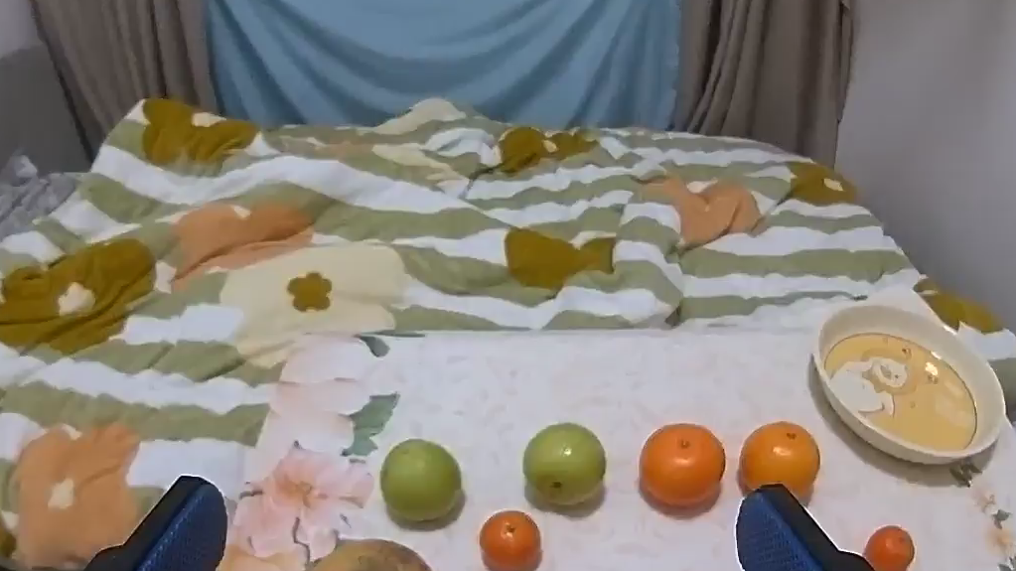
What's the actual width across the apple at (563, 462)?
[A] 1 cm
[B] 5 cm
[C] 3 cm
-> B
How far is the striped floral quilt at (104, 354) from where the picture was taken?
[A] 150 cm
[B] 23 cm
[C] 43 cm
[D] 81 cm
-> D
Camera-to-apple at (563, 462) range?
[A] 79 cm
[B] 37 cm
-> B
